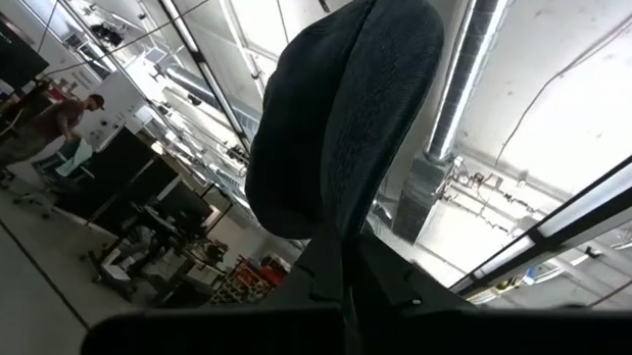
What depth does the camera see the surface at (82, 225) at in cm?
About 517 centimeters from the camera.
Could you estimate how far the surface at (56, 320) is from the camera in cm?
Close to 265 centimeters.
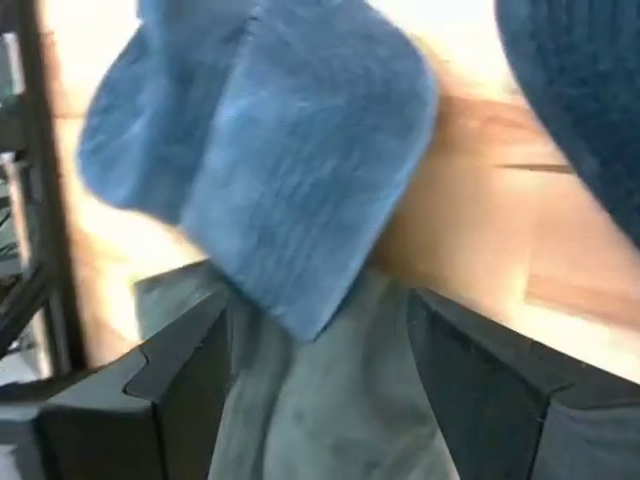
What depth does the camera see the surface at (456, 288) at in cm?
About 16 centimeters from the camera.
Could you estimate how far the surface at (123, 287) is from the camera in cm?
Close to 35 centimeters.
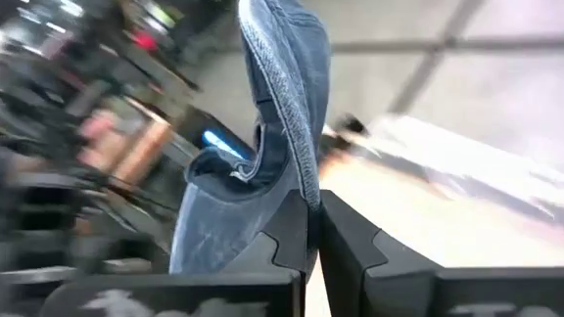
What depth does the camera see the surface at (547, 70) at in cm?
About 130 centimeters from the camera.
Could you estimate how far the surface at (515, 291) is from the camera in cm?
Close to 3 centimeters.
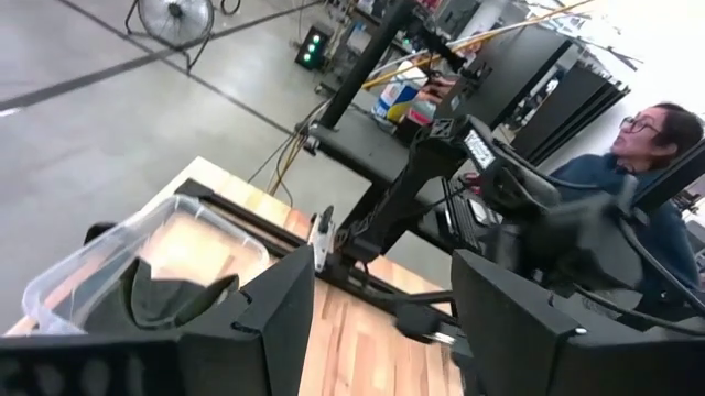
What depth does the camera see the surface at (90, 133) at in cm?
About 189 centimeters from the camera.
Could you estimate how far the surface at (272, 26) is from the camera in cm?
Close to 477 centimeters.
